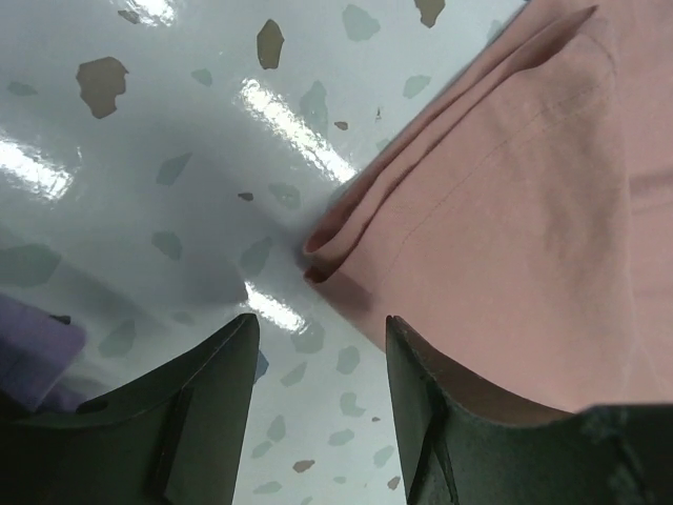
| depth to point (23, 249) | 4.9 inches |
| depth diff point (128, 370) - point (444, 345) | -2.1 inches |
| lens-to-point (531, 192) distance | 7.3 inches |
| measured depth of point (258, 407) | 7.1 inches |
